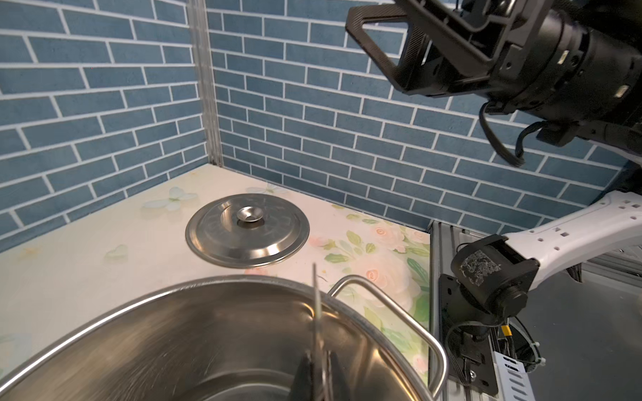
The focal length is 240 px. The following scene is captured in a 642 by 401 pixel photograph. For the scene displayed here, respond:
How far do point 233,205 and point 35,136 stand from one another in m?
0.344

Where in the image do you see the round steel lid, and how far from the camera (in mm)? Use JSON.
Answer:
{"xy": [244, 232], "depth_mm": 484}

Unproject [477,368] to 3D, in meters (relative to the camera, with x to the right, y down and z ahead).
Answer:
(0.218, 0.219, 0.316)

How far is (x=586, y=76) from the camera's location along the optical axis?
0.554ft

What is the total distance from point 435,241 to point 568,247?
0.862 feet

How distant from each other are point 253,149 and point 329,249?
0.422m

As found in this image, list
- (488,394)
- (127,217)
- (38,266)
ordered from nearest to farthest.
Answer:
(488,394), (38,266), (127,217)

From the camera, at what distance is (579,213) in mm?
332

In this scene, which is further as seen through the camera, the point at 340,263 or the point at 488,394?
the point at 340,263

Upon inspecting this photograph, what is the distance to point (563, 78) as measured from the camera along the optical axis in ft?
0.564

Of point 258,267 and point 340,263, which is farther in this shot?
point 340,263

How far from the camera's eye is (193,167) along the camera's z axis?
2.461ft

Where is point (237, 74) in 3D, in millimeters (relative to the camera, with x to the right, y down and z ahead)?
(-225, -315, 669)

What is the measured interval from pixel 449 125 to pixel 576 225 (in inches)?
11.68

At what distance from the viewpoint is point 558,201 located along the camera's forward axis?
1.745 ft

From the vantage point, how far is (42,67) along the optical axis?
1.374 feet

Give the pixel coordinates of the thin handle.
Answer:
(316, 299)

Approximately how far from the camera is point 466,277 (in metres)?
0.322

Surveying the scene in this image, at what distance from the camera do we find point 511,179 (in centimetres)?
54.5
